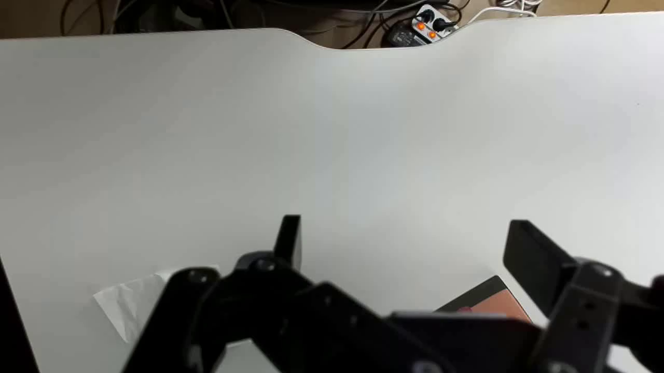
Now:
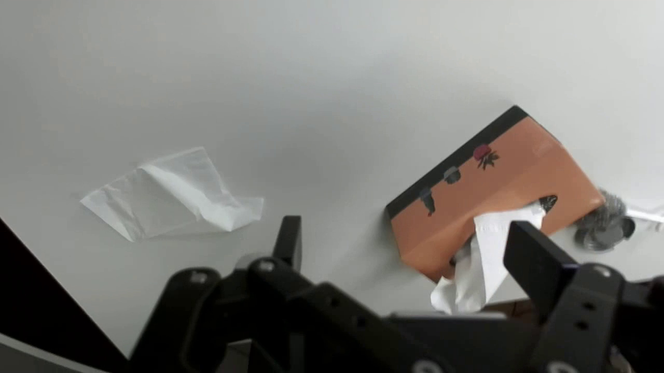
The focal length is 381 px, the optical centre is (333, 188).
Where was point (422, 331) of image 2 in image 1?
on the gripper
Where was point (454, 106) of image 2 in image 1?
[443, 265]
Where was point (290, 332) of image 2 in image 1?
on the gripper
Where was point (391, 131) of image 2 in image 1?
[387, 278]
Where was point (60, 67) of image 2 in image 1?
[120, 183]
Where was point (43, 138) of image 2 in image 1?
[83, 235]
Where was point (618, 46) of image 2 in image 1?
[584, 239]
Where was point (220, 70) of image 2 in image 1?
[250, 206]
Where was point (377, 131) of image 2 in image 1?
[374, 276]
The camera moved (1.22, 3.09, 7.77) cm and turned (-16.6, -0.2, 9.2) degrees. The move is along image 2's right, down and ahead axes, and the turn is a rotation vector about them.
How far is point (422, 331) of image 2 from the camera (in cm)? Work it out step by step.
Match in image 1: it moves with the camera, so can't triangulate
Estimated depth ≈ 9.1 cm
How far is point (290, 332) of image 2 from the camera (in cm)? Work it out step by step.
Match in image 1: it moves with the camera, so can't triangulate
Estimated depth ≈ 9.8 cm
